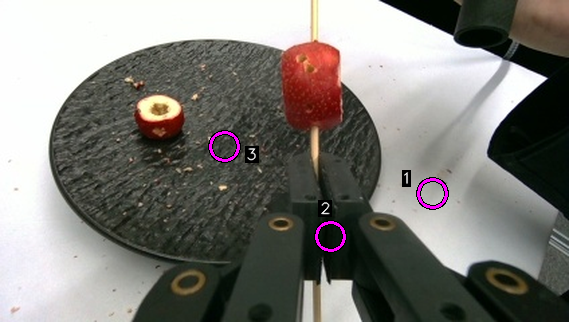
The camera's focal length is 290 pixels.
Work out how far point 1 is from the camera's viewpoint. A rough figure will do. around 21 cm
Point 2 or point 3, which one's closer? point 2
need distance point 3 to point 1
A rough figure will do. around 15 cm
